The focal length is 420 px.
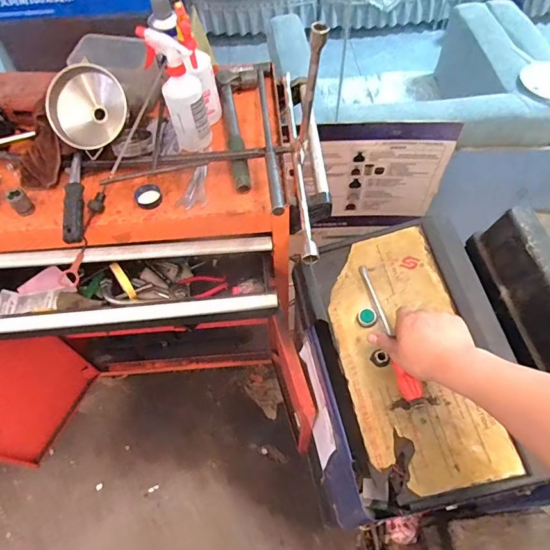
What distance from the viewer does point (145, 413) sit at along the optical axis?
1445 millimetres

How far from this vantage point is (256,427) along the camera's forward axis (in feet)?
4.79

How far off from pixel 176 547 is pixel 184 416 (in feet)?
1.24

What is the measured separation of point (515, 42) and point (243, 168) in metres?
1.24

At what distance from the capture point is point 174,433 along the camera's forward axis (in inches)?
55.86

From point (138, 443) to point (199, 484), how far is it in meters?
0.25

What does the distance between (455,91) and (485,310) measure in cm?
131.6

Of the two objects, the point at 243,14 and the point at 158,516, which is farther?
the point at 243,14

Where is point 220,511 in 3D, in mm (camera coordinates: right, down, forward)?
(-170, 743, 1311)

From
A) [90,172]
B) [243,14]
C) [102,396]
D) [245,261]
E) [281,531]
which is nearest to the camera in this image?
[90,172]

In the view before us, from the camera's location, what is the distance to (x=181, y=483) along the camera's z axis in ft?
4.42

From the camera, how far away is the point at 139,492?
1.34m

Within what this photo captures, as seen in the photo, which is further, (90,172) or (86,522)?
(86,522)

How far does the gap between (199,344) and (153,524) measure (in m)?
0.57

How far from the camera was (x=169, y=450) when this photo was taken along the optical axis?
1395 mm

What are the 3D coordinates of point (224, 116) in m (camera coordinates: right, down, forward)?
(-0.104, -0.322, 0.852)

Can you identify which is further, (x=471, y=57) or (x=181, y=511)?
(x=471, y=57)

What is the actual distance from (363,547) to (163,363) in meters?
0.84

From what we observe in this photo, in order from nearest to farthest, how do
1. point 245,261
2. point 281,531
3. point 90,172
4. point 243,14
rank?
point 90,172 < point 245,261 < point 281,531 < point 243,14

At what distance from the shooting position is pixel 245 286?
3.010 ft

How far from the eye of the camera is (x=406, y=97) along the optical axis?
1684 millimetres

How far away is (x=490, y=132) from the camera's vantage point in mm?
1202

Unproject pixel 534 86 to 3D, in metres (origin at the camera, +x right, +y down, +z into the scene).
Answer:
(0.764, -0.555, 1.227)
